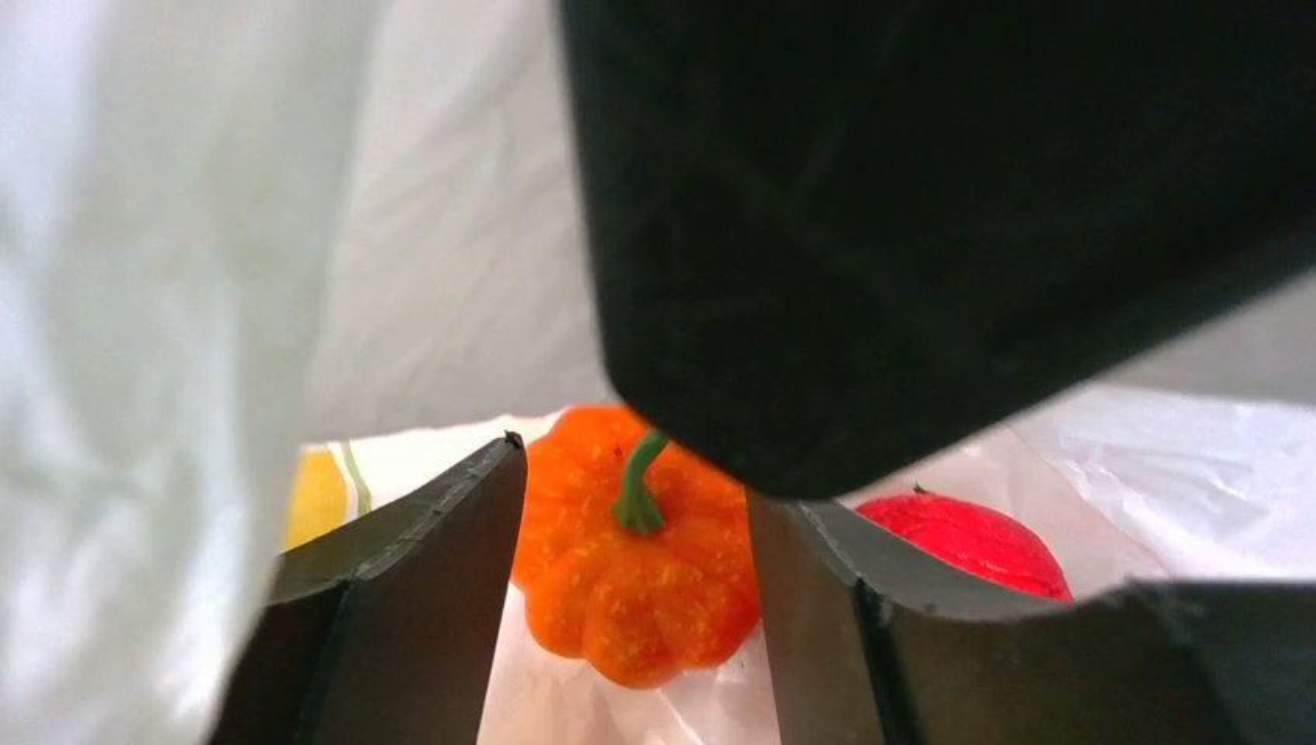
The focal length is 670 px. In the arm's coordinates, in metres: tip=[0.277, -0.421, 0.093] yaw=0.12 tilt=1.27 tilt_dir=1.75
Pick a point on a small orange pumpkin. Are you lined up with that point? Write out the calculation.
Small orange pumpkin: at (635, 598)
Going straight down, the gripper lands at: (656, 483)
Offset right in the image ≈ -0.004 m
Offset up in the image ≈ -0.029 m
Image right, in the arm's axes = (cos(yaw), sin(yaw)) = (cos(0.12), sin(0.12)) = (0.993, 0.120)
Image up, in the arm's axes = (-sin(yaw), cos(yaw)) = (-0.120, 0.993)
Move = offset right × image right + offset up × image up = -0.004 × (0.993, 0.120) + (-0.029) × (-0.120, 0.993) = (0.000, -0.029) m
New position = tip + move = (0.277, -0.421) + (0.000, -0.029) = (0.277, -0.450) m
Length of the move = √(0.000² + (-0.029)²) = 0.029 m
Lined up (within 0.02 m)? 0.029 ≥ 0.02, so no
